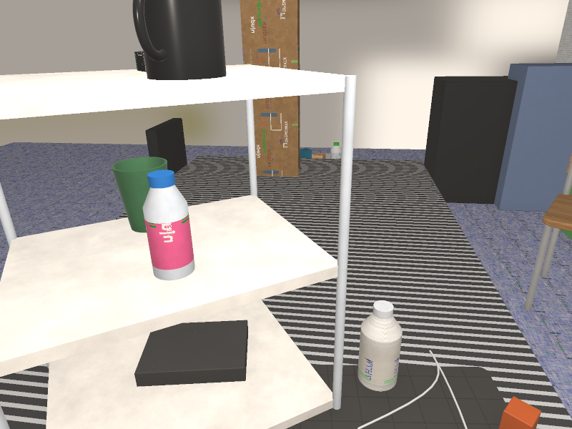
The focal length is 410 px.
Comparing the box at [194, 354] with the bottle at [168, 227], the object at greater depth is the box.
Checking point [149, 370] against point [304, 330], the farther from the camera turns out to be point [304, 330].
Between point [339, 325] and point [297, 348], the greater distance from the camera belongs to point [297, 348].
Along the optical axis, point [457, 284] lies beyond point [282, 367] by 9.8 in.
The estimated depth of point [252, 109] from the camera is 27.9 in.
